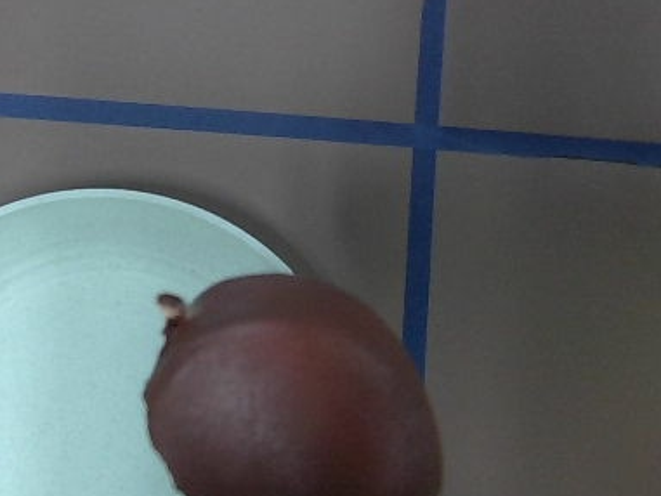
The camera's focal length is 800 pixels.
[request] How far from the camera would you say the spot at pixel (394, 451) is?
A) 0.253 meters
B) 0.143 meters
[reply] B
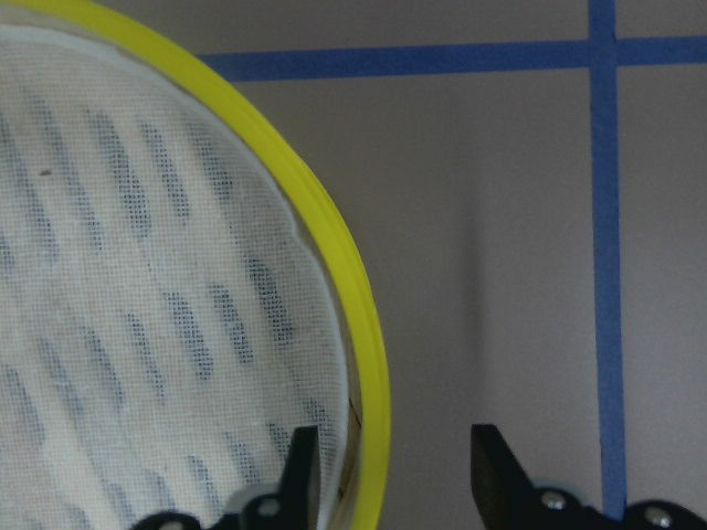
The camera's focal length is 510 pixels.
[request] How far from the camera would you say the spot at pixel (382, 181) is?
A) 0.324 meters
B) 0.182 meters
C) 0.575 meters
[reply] B
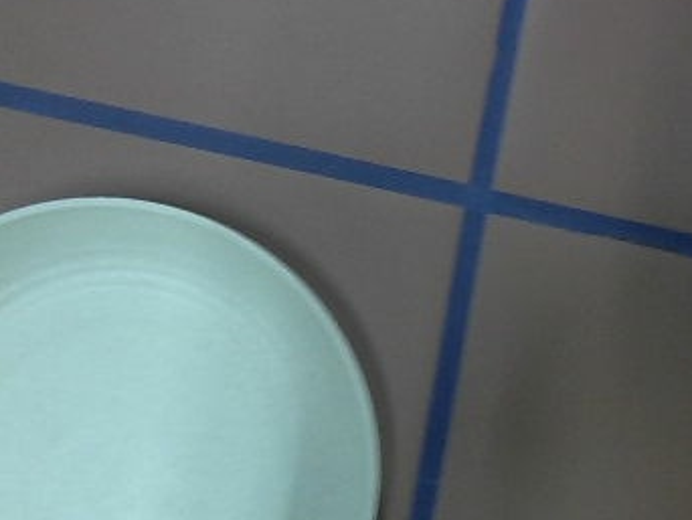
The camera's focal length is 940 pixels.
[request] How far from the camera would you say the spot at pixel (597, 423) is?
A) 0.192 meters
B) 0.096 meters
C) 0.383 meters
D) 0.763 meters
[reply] C
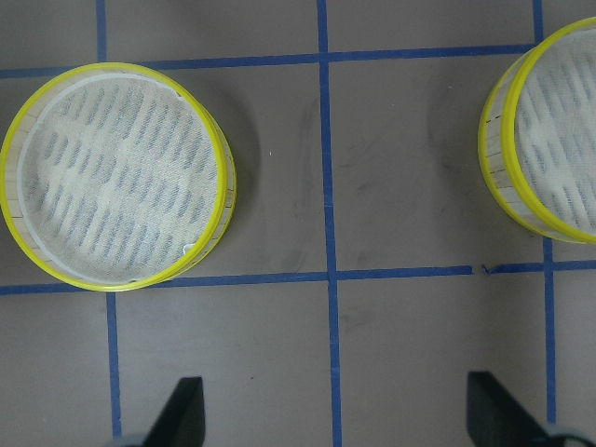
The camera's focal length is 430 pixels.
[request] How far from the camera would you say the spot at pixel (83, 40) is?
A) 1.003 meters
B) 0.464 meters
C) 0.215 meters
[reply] B
